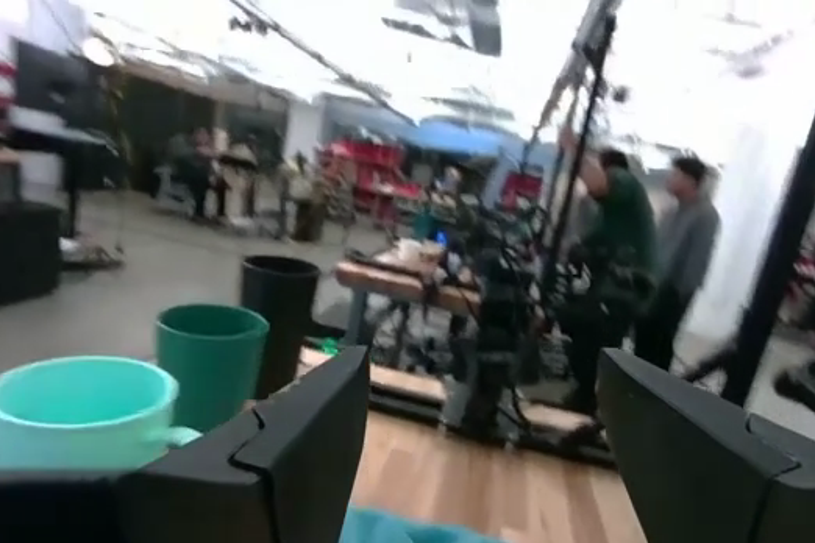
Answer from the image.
What direction, left or right, puts the gripper in line with the light turquoise mug?
A: right
B: left
B: left
In the left-right direction, how far is the dark green cup from the fingers?
A: 17.5 cm to the right
B: 17.5 cm to the left
B: 17.5 cm to the left
How big a vertical shift, in the tool frame, aims the gripper at the light turquoise mug?
A: 11.8 cm up
B: 11.8 cm down
B: 11.8 cm down
In gripper-forward terms, how far away is the light turquoise mug from the tips?
A: 15.9 cm
B: 22.9 cm
A: 15.9 cm
How far forward is the dark green cup, measured from the fingertips along where the gripper points?
A: 33.9 cm
B: 77.7 cm
C: 51.4 cm
D: 22.4 cm
D: 22.4 cm
